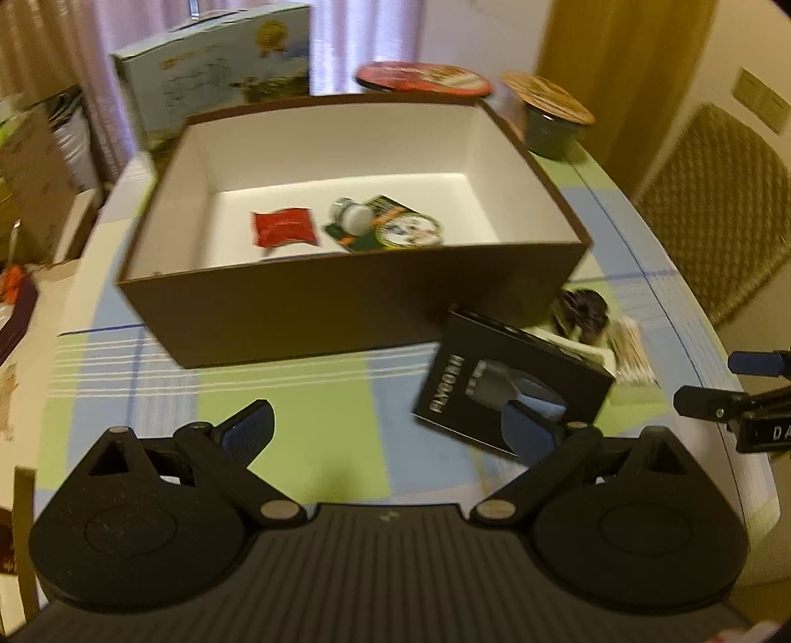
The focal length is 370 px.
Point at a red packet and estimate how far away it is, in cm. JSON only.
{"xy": [285, 226], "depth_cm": 35.9}
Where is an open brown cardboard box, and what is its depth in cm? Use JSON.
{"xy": [346, 307], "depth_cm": 25.7}
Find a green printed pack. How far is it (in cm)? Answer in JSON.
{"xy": [403, 230], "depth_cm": 37.2}
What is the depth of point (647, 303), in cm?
37.3
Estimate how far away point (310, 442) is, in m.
0.268
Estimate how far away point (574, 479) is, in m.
0.070
